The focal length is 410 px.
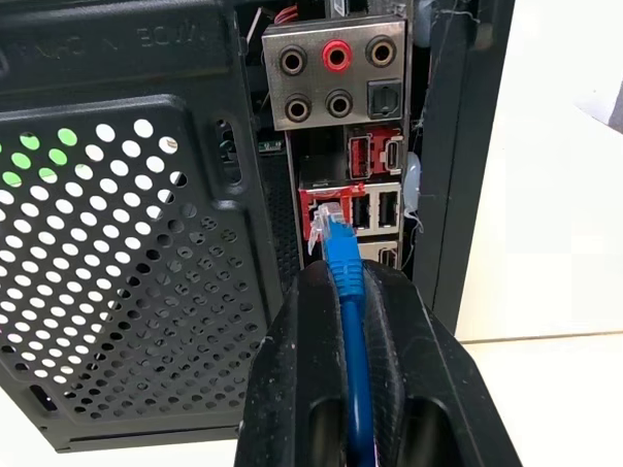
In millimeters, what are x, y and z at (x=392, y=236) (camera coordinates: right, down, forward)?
(28, 1, 142)

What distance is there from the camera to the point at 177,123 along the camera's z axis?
0.11 metres

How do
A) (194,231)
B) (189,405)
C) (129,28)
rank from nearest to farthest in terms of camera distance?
1. (129,28)
2. (194,231)
3. (189,405)

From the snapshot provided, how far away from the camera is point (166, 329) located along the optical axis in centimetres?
15.8

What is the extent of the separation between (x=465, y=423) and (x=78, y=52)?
4.54 inches

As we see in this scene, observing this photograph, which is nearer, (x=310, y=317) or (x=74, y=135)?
(x=310, y=317)

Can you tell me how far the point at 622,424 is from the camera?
195 millimetres

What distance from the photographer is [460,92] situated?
0.373 ft

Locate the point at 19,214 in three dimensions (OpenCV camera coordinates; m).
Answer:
(-0.092, -0.006, 0.124)

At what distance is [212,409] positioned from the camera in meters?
0.19

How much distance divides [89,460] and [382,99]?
218 millimetres

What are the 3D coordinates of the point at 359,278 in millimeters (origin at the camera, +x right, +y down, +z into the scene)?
(10, 10, 86)

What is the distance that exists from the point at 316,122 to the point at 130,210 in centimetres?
6.4

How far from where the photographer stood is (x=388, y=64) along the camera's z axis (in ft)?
0.36

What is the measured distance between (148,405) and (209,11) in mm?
166

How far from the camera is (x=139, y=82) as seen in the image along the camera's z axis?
10.5 centimetres

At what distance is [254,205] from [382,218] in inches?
1.70

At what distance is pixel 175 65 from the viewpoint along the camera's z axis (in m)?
0.10

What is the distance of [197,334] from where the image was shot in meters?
0.16

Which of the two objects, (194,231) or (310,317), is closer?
(310,317)

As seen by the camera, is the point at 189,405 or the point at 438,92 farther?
the point at 189,405

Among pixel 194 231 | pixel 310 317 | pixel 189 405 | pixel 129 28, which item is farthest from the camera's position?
pixel 189 405

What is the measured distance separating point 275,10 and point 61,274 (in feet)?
0.36
